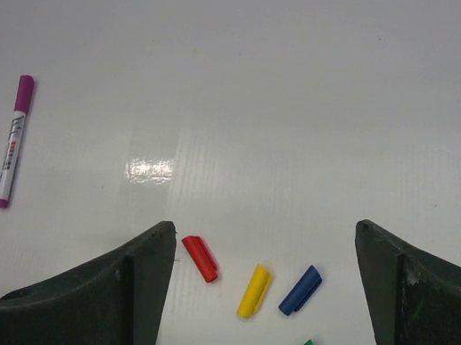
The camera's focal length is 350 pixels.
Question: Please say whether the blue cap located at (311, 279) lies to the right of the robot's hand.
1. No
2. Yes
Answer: 2

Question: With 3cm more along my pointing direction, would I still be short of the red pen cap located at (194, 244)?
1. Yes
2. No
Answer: 1

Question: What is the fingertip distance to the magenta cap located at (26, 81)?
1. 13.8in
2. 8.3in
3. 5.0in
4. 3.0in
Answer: 1

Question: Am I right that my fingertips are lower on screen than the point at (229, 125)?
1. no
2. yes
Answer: 2

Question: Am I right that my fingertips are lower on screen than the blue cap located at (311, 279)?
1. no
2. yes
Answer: 1

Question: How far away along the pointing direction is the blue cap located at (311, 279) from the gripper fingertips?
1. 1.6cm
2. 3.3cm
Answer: 2

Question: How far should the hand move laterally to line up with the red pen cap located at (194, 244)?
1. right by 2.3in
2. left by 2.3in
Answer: 2

